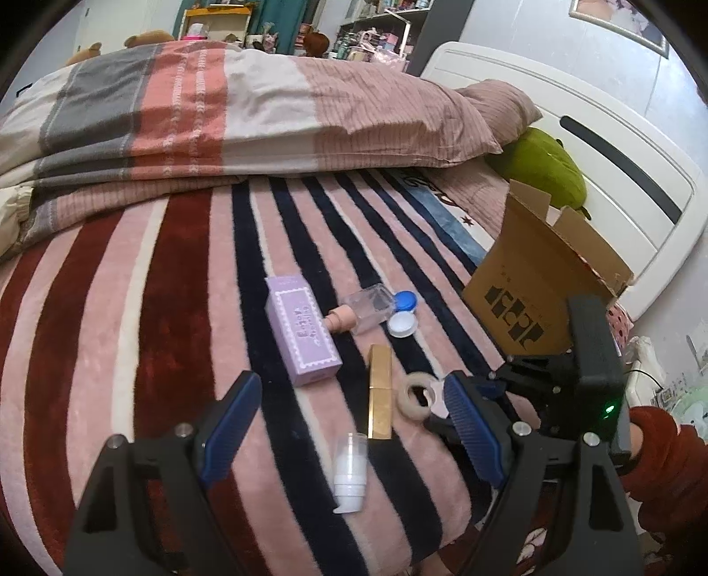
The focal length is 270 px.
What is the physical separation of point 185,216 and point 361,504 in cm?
39.0

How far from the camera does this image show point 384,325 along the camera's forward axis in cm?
28.5

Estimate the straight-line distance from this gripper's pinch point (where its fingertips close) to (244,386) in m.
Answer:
0.053

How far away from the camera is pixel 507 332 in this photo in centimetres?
29.3

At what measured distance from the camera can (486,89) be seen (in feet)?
1.571

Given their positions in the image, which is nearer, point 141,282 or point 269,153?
point 141,282

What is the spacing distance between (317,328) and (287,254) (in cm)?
13.1

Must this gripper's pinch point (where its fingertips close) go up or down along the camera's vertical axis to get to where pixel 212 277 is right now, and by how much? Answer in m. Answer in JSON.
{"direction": "up", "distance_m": 0.059}

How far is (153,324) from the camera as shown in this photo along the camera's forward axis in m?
0.200

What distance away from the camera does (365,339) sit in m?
0.265

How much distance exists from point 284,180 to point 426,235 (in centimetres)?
27.8

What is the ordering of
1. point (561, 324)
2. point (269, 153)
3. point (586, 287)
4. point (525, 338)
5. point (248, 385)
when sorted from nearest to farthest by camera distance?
point (248, 385)
point (586, 287)
point (561, 324)
point (525, 338)
point (269, 153)

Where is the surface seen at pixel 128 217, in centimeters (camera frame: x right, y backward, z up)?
(-32.3, -27.9, 11.9)

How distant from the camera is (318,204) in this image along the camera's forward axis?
426 millimetres

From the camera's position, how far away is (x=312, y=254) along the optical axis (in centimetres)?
32.9

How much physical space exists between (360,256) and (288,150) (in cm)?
23.1

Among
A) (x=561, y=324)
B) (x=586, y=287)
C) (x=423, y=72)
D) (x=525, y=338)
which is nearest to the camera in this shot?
(x=586, y=287)

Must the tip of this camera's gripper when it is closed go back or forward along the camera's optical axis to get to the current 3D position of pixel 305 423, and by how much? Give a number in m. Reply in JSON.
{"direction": "forward", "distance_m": 0.060}

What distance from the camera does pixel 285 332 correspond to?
8.35 inches

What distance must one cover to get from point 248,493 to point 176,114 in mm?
484

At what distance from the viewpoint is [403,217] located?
46.5cm

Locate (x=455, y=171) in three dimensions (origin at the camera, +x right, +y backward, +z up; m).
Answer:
(0.257, -0.590, 0.322)

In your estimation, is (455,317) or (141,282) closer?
(141,282)

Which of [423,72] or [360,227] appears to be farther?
[423,72]

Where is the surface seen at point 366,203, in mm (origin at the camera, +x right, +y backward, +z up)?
(24, -468, 174)

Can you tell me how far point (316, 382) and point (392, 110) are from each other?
1.677 ft

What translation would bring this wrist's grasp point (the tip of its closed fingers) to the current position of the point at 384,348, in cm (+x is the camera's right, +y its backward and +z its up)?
(2.9, -11.1, -0.9)
